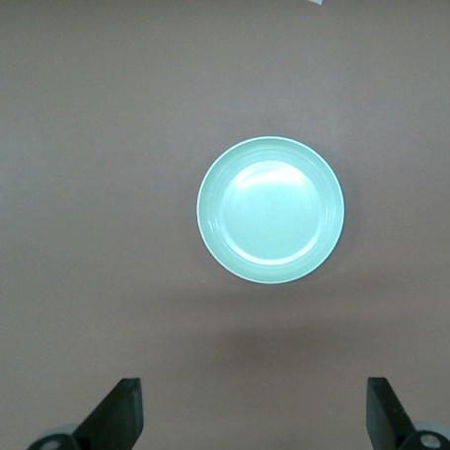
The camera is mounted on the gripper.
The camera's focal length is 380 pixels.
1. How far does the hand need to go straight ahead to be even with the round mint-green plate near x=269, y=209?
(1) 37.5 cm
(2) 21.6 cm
(1) 37.5 cm
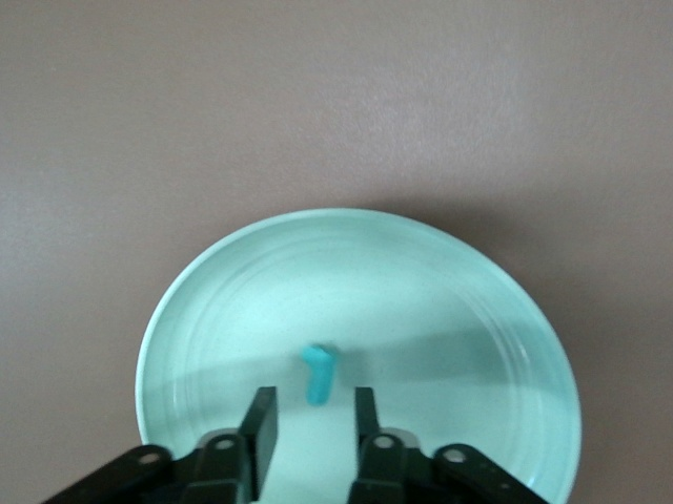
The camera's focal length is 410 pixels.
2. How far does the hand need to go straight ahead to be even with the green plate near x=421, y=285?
1.9 cm
